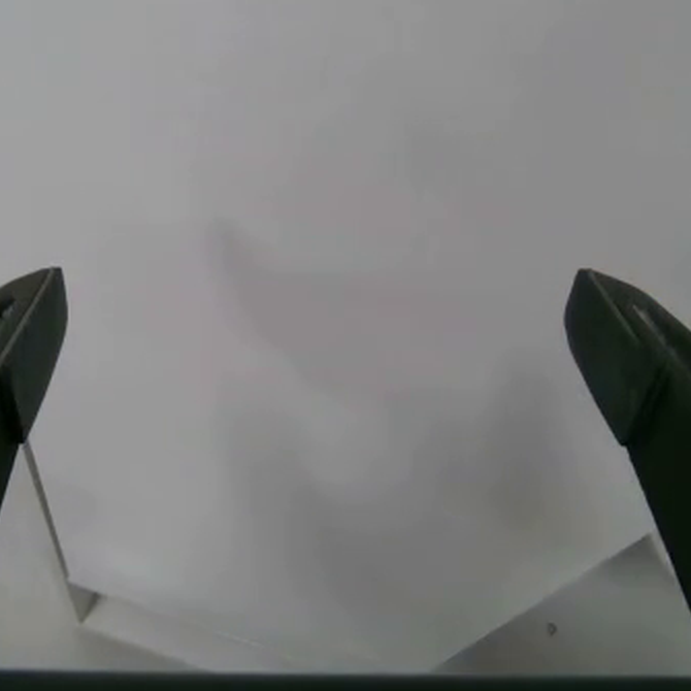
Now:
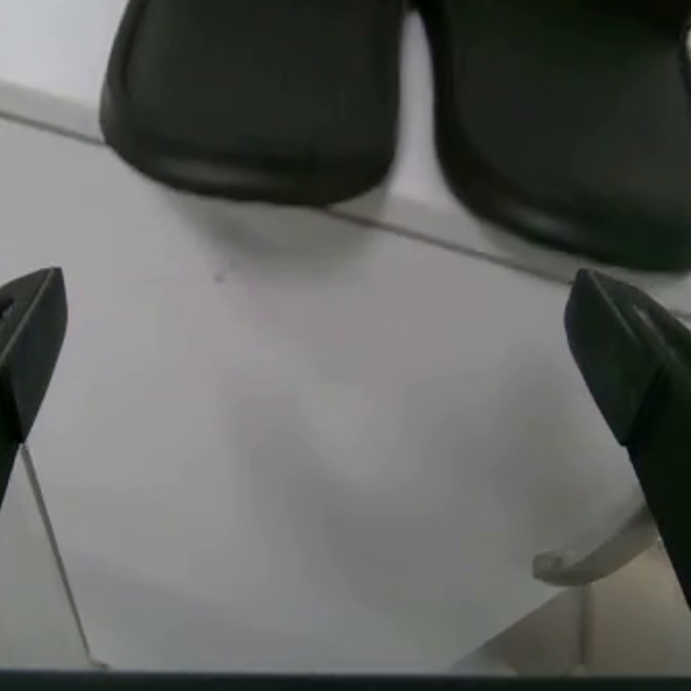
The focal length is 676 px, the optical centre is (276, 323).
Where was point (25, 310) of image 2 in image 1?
on the gripper
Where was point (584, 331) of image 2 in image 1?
on the gripper
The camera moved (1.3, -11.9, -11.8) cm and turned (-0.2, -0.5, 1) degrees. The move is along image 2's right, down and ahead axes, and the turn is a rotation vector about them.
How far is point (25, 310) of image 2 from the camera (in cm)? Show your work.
Same point in image 1: it moves with the camera, so can't triangulate
Depth: about 10.8 cm
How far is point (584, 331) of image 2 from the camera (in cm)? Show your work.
Same point in image 1: it moves with the camera, so can't triangulate
Depth: about 11.9 cm
